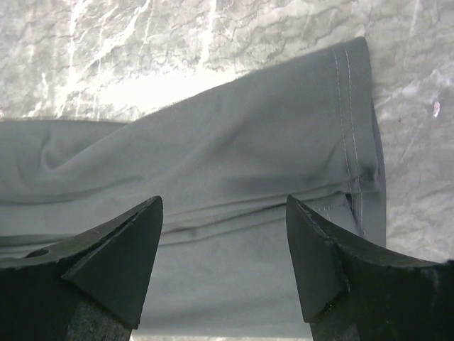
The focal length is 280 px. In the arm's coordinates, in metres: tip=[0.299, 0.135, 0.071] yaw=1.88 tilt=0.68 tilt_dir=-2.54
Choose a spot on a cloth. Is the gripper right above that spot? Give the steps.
Cloth: at (291, 128)
Spot straight below the gripper: (245, 175)
Offset right in the picture ≈ 0.032 m
Offset up in the picture ≈ 0.035 m
Picture right, in the arm's axes = (cos(yaw), sin(yaw)) = (cos(1.88), sin(1.88)) = (-0.304, 0.953)
Picture up, in the arm's axes = (-sin(yaw), cos(yaw)) = (-0.953, -0.304)
Move = offset right × picture right + offset up × picture up = 0.032 × (-0.304, 0.953) + 0.035 × (-0.953, -0.304) = (-0.043, 0.020) m
New position = tip + move = (0.299, 0.135) + (-0.043, 0.020) = (0.256, 0.155) m
Length of the move = √((-0.043)² + 0.020²) = 0.047 m
Lined up (within 0.02 m)? 0.047 ≥ 0.02, so no
